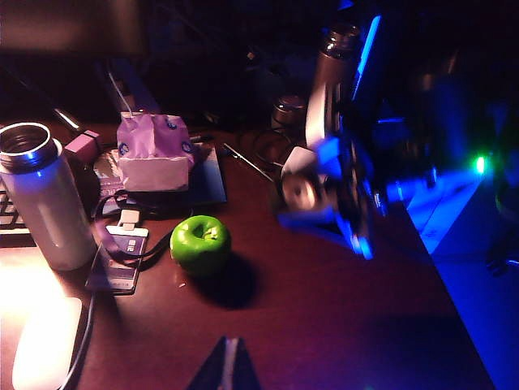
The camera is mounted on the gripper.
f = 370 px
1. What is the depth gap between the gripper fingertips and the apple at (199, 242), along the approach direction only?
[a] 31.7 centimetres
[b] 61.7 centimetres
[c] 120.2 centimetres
a
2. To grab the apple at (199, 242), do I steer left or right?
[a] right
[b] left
b
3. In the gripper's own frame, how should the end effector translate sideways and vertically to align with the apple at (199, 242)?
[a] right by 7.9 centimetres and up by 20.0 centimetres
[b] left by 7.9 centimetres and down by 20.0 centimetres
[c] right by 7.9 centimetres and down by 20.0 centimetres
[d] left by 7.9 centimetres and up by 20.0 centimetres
b
